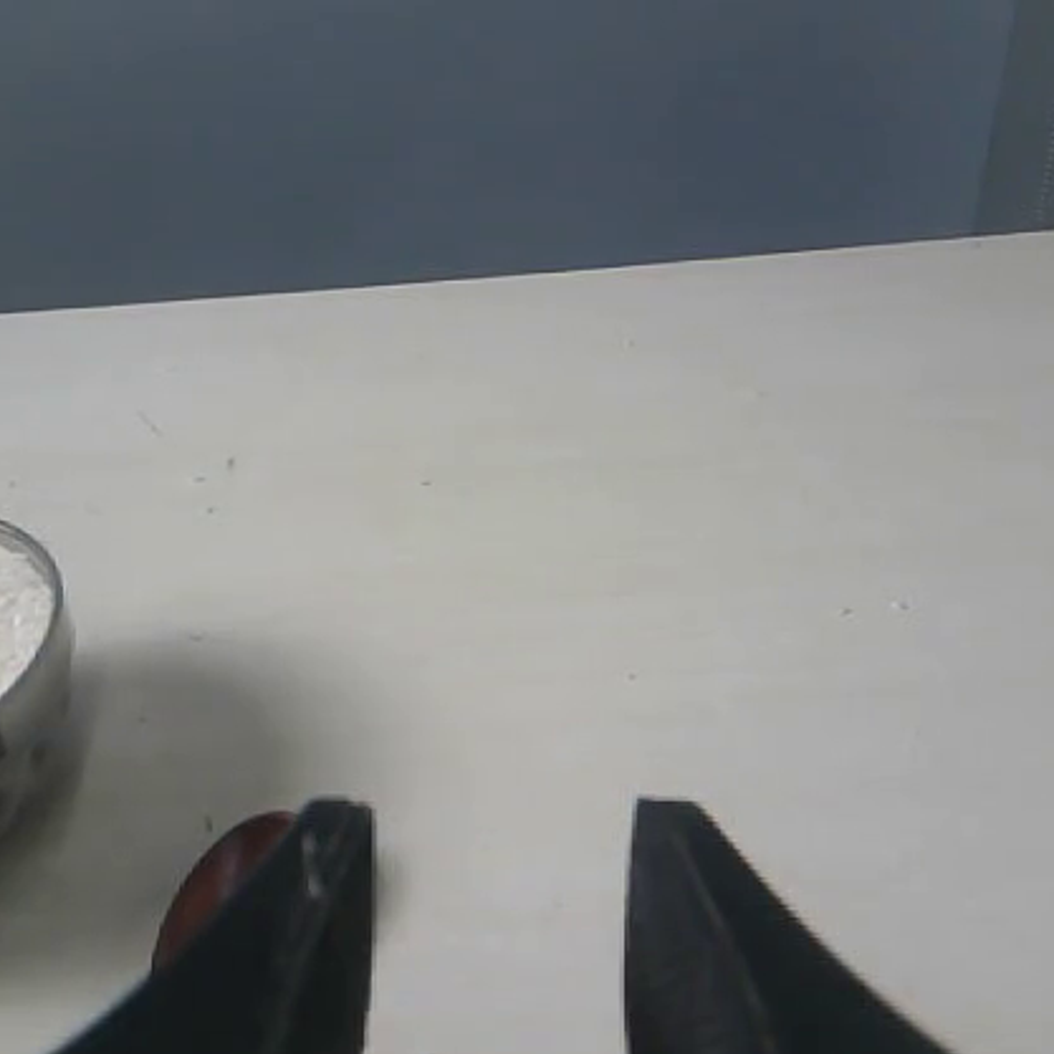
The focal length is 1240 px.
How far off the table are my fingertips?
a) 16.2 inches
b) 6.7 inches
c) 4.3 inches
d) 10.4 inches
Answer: b)
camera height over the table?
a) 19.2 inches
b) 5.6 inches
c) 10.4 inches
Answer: c)
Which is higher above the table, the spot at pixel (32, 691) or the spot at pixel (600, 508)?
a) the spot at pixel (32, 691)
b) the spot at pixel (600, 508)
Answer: a)
